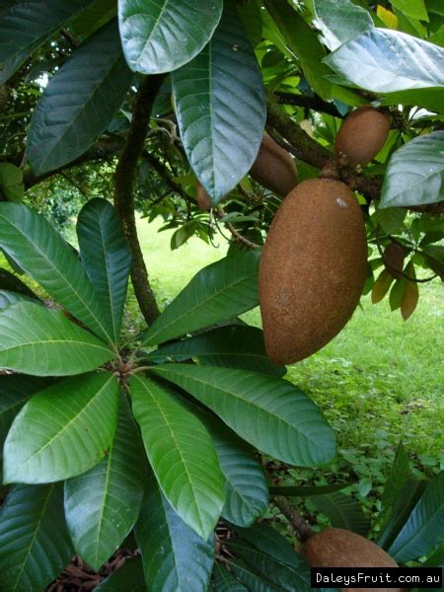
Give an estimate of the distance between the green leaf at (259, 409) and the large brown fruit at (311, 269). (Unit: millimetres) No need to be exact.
177 millimeters
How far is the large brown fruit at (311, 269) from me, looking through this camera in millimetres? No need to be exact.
816 millimeters
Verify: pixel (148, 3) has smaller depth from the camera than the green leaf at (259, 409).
yes
